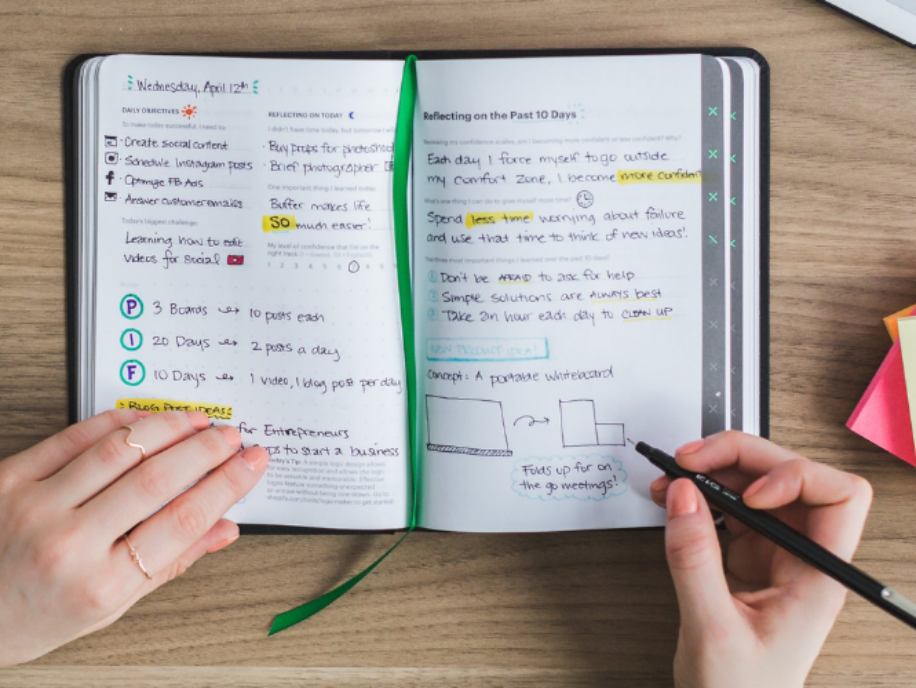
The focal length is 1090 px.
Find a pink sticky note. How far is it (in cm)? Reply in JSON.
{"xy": [890, 375], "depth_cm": 41.7}
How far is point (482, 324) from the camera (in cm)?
41.7
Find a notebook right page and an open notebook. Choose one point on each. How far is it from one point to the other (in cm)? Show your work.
Notebook right page: at (575, 280), depth ≈ 41.6 cm
Open notebook: at (493, 254), depth ≈ 41.6 cm
Offset in the image plane ≈ 3.3 cm
Depth offset = 41.6 - 41.6 = 0.0 cm
Total distance = sqrt(offset in the image plane^2 + depth offset^2) = sqrt(3.3^2 + 0.0^2) = 3.3 cm
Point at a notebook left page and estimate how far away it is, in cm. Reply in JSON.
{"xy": [251, 268], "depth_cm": 41.9}
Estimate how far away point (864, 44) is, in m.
0.42
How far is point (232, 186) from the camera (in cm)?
41.8
